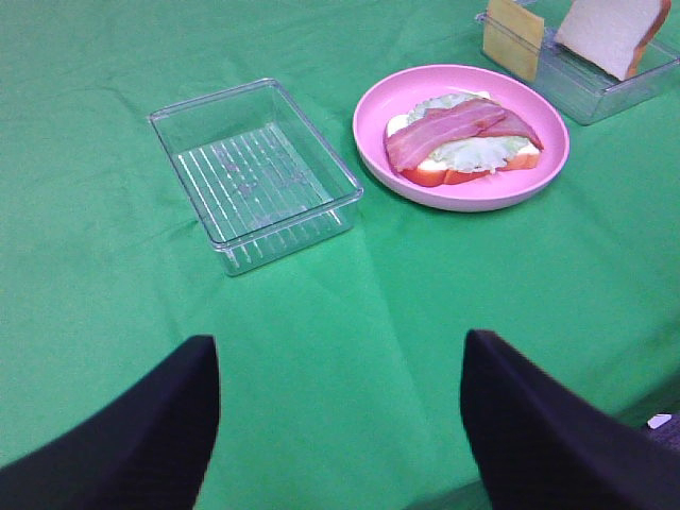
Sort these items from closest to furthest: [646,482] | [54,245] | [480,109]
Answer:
[646,482]
[54,245]
[480,109]

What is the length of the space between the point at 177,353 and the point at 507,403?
63 millimetres

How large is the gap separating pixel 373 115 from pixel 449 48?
19.3 cm

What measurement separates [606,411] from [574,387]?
25 mm

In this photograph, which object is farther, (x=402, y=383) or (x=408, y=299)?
(x=408, y=299)

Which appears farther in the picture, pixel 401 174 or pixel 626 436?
pixel 401 174

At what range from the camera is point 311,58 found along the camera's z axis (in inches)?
25.88

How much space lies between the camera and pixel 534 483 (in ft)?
0.275

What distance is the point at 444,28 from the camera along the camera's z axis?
707mm

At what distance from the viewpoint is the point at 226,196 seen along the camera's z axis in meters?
0.499

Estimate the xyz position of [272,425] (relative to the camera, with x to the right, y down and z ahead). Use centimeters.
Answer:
(-4.5, 13.2, 35.9)

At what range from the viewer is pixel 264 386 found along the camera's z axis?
0.377m

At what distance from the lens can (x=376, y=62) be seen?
0.654 m

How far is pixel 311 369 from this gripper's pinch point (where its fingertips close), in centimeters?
27.5

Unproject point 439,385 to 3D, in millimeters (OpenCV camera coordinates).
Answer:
(73, 111, 380)

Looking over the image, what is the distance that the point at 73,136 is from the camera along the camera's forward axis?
21.88 inches

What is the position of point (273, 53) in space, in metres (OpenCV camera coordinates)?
(-0.082, -0.226, 0.666)

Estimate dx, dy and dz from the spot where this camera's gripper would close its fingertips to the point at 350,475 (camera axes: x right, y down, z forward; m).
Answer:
(0.008, 0.125, 0.219)

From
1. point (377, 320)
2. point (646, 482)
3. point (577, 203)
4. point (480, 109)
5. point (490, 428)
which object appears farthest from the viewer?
point (480, 109)

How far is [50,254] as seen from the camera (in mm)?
453

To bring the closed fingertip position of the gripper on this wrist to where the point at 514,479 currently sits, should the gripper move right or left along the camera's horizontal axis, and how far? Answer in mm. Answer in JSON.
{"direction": "right", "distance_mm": 31}

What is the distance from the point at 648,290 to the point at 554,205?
10.8 centimetres

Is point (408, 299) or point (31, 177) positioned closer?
point (408, 299)

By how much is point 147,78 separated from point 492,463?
627mm

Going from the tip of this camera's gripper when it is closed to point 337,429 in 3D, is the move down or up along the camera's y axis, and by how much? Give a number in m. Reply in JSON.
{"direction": "down", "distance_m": 0.103}

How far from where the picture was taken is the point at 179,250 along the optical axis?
457mm

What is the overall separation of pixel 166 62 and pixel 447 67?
34.1 centimetres
